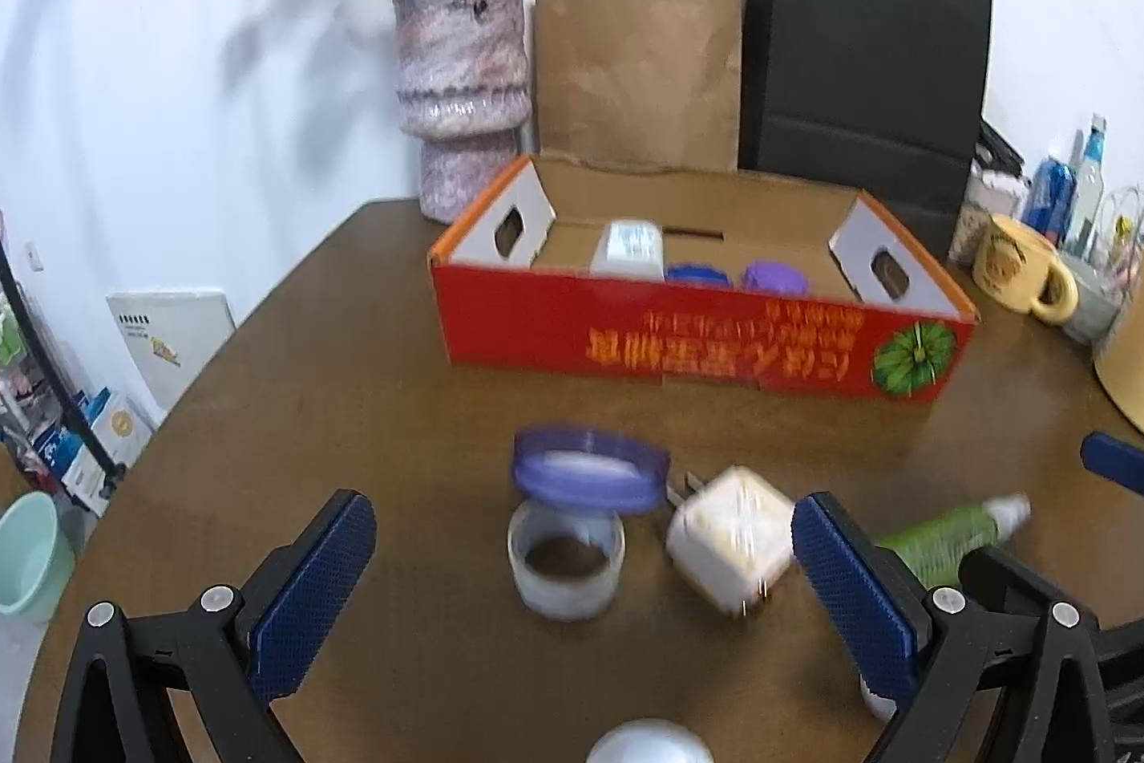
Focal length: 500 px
The estimated length of the purple round lid at (569,468) is 6.0 cm.
The pink vase appears at a camera distance of 35.8 cm.
The distance from the brown paper bag at (636,47) to the purple round lid at (569,468) is 39.4 cm.
